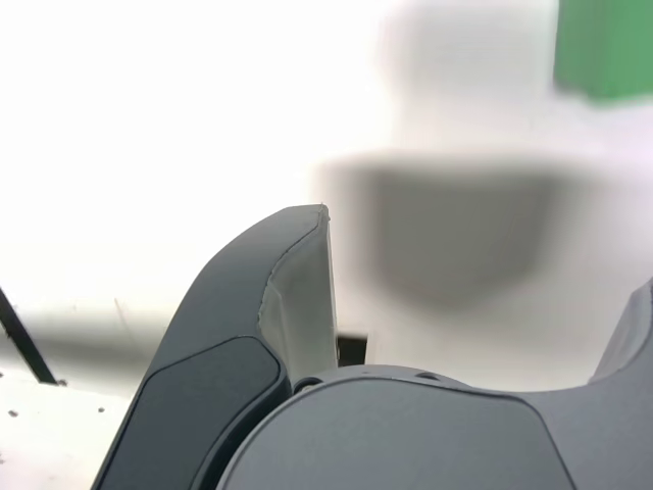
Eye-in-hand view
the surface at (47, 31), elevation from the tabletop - 0 mm
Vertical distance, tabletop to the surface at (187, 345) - 138 mm
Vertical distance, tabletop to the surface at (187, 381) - 146 mm
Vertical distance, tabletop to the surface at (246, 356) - 140 mm
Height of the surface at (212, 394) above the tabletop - 148 mm
